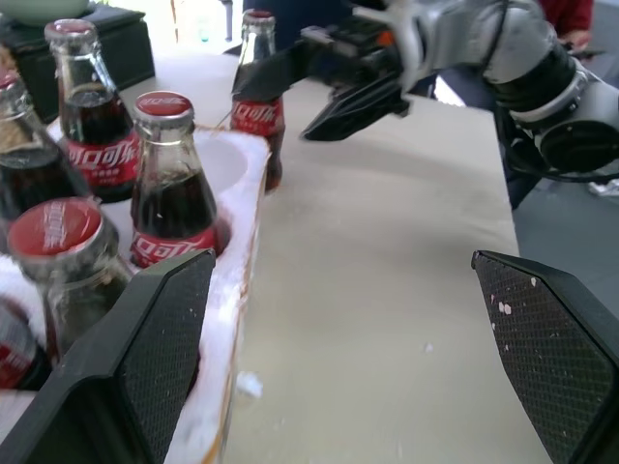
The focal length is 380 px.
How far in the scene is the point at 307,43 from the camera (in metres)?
0.312

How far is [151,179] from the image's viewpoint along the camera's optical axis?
7.66 inches

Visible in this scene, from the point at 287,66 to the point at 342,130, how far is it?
0.273ft

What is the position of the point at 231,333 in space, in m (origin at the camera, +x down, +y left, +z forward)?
(0.050, 0.038, 0.189)

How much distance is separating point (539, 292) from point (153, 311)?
0.240 ft

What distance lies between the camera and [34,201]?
7.97 inches

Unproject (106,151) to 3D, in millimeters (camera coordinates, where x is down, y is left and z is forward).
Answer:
(-58, 141, 265)

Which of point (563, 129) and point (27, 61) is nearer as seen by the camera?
point (563, 129)

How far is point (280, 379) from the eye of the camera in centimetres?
27.2

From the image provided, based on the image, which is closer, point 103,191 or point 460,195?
point 103,191

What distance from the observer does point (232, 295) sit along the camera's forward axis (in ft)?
0.670

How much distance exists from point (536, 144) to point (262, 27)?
26.4 cm

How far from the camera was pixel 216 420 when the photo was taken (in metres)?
0.157

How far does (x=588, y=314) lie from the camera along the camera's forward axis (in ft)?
0.214

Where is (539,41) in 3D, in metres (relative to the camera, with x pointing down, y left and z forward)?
(-0.150, -0.178, 0.293)

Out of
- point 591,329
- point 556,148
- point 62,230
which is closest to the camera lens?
point 591,329

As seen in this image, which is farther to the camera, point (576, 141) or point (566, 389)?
point (576, 141)

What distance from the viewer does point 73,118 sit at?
25.3 cm

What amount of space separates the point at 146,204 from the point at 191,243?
0.033m

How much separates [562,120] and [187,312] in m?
0.356

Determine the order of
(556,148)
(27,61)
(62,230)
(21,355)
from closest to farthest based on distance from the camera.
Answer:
(62,230) → (21,355) → (556,148) → (27,61)

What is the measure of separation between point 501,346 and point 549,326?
2.0 cm

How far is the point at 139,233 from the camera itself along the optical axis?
21.2 centimetres
